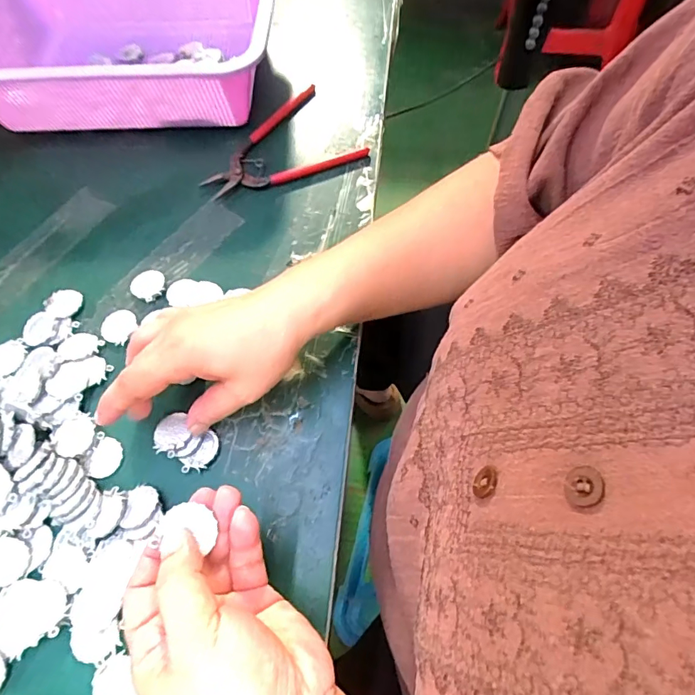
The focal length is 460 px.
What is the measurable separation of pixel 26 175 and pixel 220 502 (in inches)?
15.40

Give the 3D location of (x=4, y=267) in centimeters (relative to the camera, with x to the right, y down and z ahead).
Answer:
(-29.5, -6.9, 39.4)

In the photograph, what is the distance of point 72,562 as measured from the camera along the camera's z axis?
283 mm

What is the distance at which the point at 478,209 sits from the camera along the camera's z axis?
299 millimetres

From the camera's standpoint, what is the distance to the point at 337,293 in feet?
0.916

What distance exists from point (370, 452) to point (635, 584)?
0.928 meters

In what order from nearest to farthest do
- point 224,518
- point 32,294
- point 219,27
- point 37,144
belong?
point 224,518
point 32,294
point 37,144
point 219,27

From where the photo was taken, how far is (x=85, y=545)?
0.941 feet

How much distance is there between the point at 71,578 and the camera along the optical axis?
28.0 cm

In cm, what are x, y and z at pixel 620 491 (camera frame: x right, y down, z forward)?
(8.5, 4.5, 14.3)

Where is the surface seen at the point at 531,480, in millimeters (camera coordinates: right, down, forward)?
(65, 47, 162)

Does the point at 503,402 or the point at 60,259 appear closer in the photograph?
the point at 503,402

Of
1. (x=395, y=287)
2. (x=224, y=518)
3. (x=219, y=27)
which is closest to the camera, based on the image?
(x=224, y=518)

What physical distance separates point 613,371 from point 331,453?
198mm

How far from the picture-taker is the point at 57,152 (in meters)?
0.442

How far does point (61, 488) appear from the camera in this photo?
0.292 m

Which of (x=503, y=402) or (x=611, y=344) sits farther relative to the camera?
(x=503, y=402)

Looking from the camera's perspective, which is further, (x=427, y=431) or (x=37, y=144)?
(x=37, y=144)

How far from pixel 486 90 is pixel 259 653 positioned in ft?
5.045

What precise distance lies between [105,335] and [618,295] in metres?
0.345

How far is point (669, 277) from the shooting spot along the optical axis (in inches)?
5.98

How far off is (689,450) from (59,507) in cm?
33.0

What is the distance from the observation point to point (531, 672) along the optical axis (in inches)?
5.40
